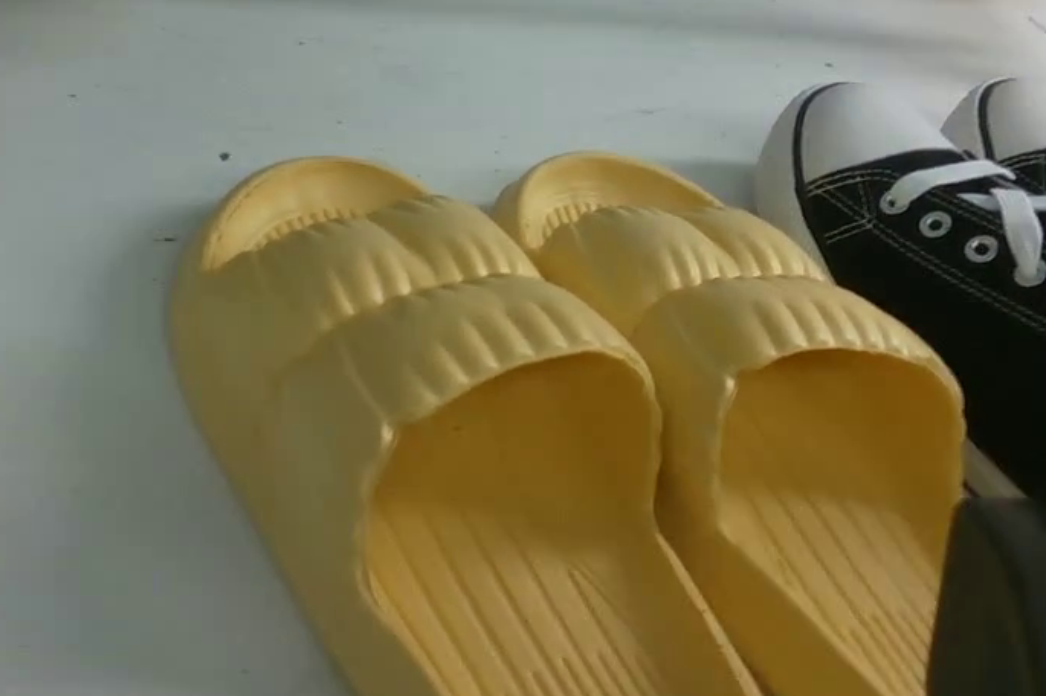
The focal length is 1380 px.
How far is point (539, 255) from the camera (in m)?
0.424
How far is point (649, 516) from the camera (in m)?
0.370
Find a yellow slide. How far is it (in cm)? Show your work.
Position in the image: (423, 403)
Edge pixels: (301, 604), (656, 403)
Size in the image = √((656 - 301)² + (604 - 403)²) = 408 px
Physical size ≈ 10.4 cm
Distance from the camera = focal length · physical size / size in the image = 1380 · 10.4 / 408 = 35.2 cm
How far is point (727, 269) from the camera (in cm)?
39.8
